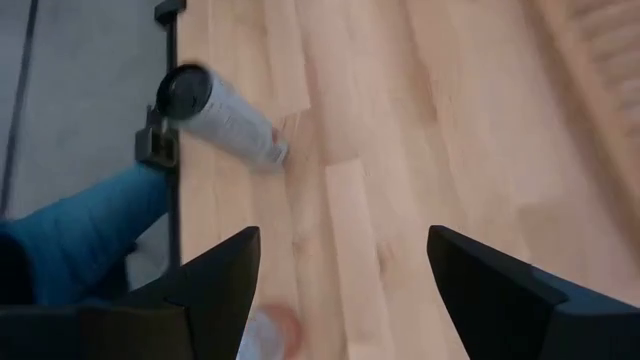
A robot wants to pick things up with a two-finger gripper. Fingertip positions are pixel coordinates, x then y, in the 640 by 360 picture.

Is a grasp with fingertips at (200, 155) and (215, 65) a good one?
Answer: Yes

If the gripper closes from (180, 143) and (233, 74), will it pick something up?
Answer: Yes

